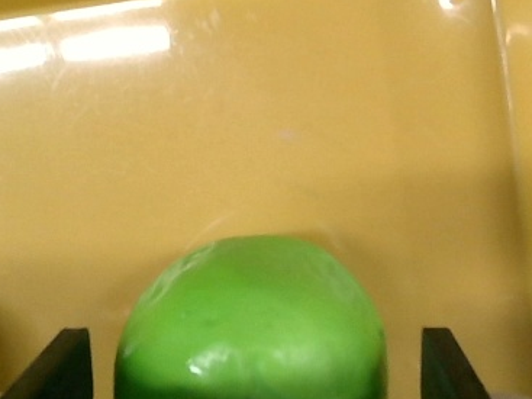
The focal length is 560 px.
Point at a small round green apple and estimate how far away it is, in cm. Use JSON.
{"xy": [250, 366], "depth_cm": 12.6}
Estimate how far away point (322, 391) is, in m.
0.13
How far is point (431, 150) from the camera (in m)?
0.19
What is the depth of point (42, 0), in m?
0.18
